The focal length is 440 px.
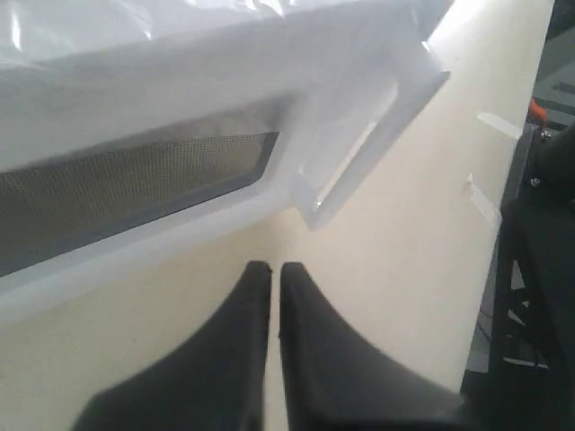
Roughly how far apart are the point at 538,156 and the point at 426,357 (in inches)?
9.45

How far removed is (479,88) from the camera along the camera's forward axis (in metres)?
0.527

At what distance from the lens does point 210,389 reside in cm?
6.0

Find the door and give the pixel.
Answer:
(180, 180)

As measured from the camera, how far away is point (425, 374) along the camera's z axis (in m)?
0.364

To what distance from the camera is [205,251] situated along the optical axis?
1.236 ft

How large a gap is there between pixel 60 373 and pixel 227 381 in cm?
31.7

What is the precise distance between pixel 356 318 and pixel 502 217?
7.57 inches

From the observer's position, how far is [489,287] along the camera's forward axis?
41.2cm

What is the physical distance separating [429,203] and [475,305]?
0.103 meters

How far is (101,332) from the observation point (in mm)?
338

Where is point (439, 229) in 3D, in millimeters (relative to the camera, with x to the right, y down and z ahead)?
(149, 33, 428)

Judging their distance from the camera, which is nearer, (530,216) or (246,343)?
(246,343)

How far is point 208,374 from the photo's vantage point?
0.215ft

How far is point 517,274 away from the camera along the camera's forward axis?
426 mm

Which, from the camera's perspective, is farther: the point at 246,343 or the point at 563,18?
the point at 563,18

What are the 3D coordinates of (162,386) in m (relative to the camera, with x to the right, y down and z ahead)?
(-0.017, 0.026, 0.061)

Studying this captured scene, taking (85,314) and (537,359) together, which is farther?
(537,359)
